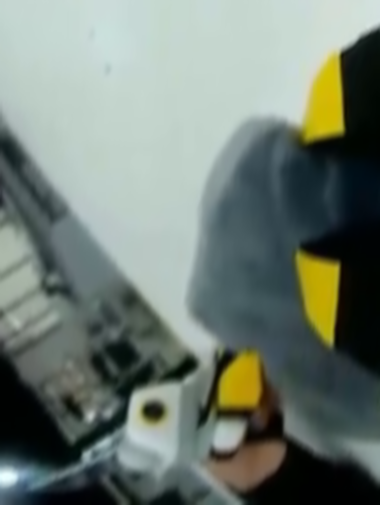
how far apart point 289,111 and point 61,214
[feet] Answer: Best guess: 6.7 feet.
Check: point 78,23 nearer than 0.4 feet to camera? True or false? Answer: False
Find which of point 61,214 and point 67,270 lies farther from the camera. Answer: Probably point 67,270.
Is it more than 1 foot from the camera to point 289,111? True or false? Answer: False
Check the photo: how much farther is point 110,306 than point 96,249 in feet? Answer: Around 3.1 feet deeper.
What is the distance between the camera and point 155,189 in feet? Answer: Its depth is about 1.2 feet.
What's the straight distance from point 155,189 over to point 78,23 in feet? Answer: That's roughly 0.6 feet.
